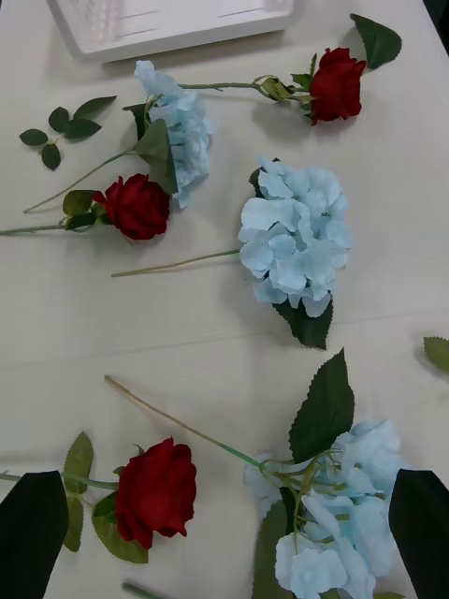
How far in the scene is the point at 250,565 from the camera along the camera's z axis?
0.331 m

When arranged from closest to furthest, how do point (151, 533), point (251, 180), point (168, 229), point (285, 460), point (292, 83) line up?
point (151, 533) < point (285, 460) < point (251, 180) < point (168, 229) < point (292, 83)

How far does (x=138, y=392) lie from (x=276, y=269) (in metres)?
0.201

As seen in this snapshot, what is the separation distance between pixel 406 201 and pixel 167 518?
42.2cm

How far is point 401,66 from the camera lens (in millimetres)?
513

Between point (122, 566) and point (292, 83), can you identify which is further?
point (292, 83)

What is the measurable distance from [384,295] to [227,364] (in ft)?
0.616

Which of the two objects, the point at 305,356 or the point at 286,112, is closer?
the point at 305,356

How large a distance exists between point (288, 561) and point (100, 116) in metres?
0.612

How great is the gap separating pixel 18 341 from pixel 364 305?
1.349 feet

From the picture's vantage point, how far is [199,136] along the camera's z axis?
0.447 m

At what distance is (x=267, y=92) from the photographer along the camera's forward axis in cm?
48.4

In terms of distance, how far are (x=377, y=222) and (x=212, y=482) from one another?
0.341 meters

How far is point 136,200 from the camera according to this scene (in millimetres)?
419

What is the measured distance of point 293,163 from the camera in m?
0.482

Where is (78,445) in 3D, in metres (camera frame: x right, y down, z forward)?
(-0.151, 0.153, 0.389)

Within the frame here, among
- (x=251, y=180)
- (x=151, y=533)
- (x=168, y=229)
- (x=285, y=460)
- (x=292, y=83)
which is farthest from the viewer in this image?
(x=292, y=83)

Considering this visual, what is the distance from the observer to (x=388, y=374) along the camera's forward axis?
1.218 feet

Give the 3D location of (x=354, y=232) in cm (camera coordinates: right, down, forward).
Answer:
(15.9, -8.1, 43.4)

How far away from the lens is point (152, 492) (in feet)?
1.002

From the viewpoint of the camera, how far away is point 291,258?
13.65 inches

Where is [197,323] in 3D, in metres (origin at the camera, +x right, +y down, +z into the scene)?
(-0.025, 0.026, 0.422)

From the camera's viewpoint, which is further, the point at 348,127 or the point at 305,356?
the point at 348,127
